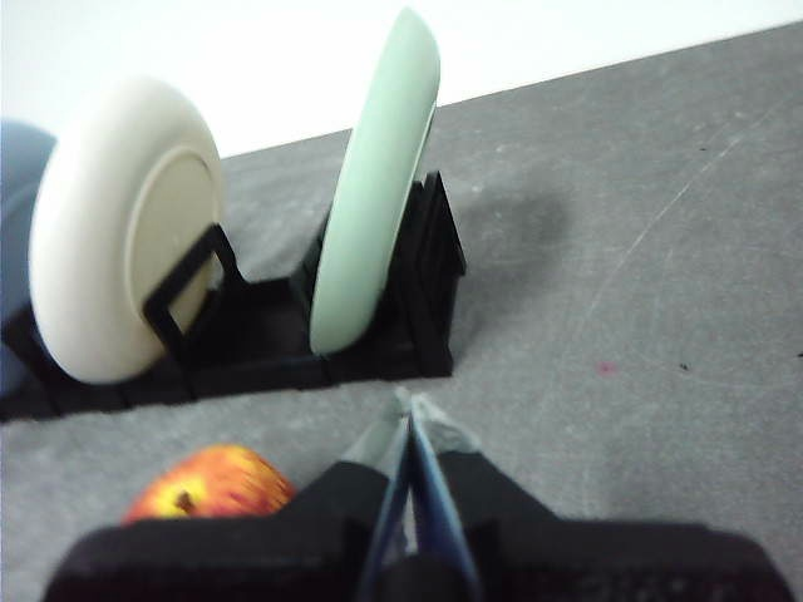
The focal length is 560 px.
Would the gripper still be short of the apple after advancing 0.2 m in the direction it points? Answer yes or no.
No
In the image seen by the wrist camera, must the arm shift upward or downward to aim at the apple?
Down
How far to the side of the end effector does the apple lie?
Left 0.074 m
